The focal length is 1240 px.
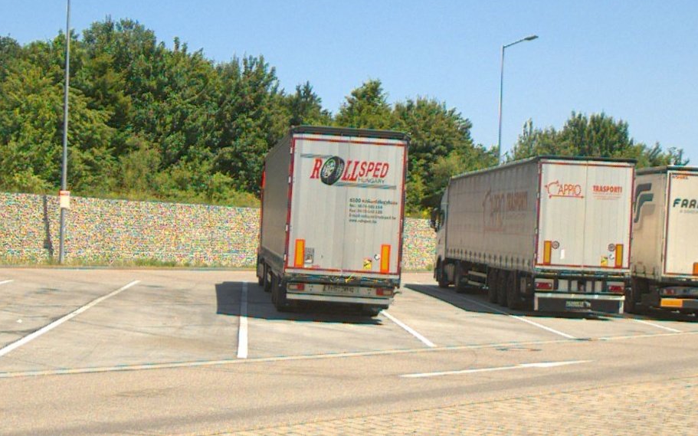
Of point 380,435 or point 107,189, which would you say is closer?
point 380,435

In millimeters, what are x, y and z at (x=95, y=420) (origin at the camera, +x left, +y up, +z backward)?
(2264, -1723, -10907)

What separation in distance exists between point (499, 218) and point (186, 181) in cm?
2324

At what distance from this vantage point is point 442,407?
37.6 feet

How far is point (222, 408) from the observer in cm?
1212

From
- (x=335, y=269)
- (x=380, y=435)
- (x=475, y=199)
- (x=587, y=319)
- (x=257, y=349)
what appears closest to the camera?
(x=380, y=435)

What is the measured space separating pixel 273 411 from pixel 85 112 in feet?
141

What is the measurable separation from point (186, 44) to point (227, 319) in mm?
37328

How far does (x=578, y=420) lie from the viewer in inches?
436

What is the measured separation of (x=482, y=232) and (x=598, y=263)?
290 inches

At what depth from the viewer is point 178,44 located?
5961 centimetres

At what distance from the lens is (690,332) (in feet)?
95.7

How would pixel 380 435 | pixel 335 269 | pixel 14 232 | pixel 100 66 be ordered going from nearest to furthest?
1. pixel 380 435
2. pixel 335 269
3. pixel 14 232
4. pixel 100 66

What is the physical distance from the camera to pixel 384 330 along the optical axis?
25235 mm

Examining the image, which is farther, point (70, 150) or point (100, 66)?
point (100, 66)

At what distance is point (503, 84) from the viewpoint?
70.3m

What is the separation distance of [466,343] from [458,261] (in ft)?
66.9

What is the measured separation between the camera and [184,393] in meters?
13.5

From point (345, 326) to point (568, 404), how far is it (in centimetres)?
1410

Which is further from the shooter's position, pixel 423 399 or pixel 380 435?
pixel 423 399

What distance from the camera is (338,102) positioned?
71.7 metres

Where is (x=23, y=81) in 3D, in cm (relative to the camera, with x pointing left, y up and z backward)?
(1459, 584, -5493)

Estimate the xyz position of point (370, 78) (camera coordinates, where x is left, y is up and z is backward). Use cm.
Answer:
(-118, 756, -7099)
